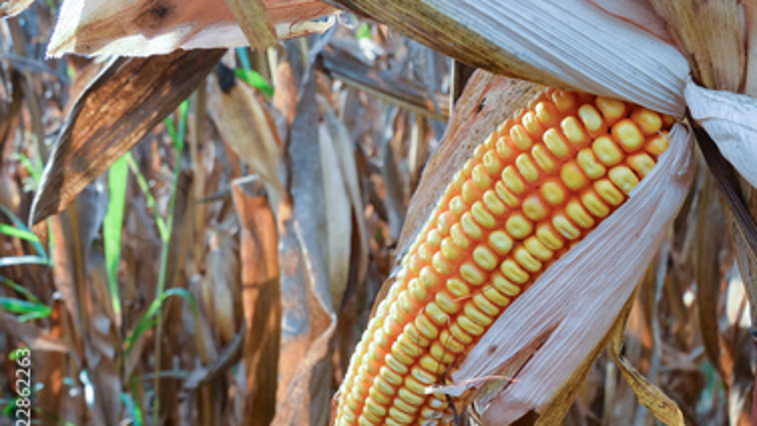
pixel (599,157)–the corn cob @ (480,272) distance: 5.9 cm
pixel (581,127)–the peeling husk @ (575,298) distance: 6.1 cm
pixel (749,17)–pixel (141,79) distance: 27.5 cm
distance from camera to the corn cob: 40.1 cm
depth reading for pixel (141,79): 50.7 cm
